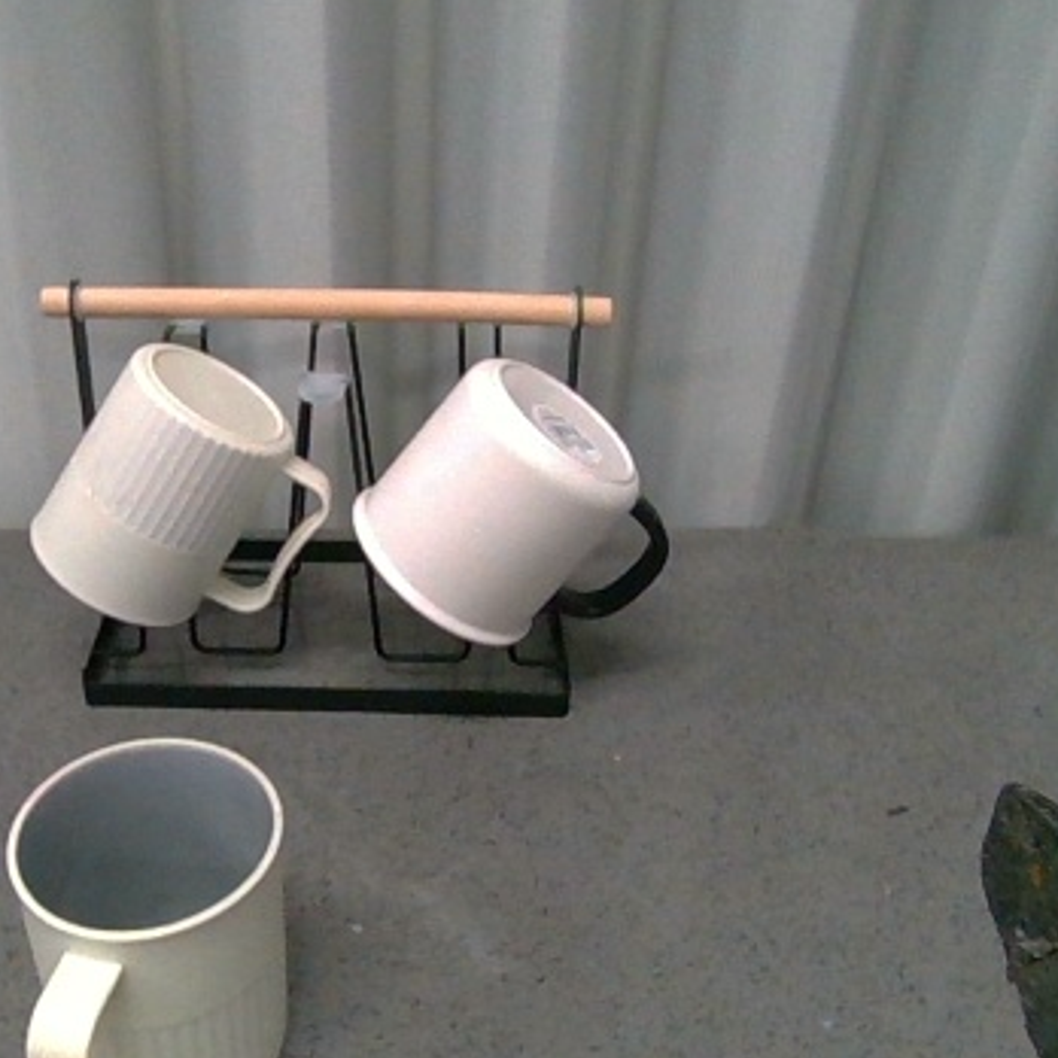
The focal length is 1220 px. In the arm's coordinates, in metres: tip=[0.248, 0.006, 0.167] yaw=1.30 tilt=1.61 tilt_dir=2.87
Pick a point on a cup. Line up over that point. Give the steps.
Cup: at (147, 950)
Spot straight below the gripper: below the image
Offset right in the image ≈ -0.073 m
Offset up in the image ≈ 0.160 m
Image right, in the arm's axes = (cos(yaw), sin(yaw)) = (cos(1.30), sin(1.30)) = (0.267, 0.964)
Image up, in the arm's axes = (-sin(yaw), cos(yaw)) = (-0.964, 0.267)
Move = offset right × image right + offset up × image up = -0.073 × (0.267, 0.964) + 0.160 × (-0.964, 0.267) = (-0.174, -0.028) m
New position = tip + move = (0.248, 0.006) + (-0.174, -0.028) = (0.074, -0.022) m
Length of the move = √((-0.174)² + (-0.028)²) = 0.176 m
Lined up before moving (within 0.02 m)? 0.176 ≥ 0.02, so no
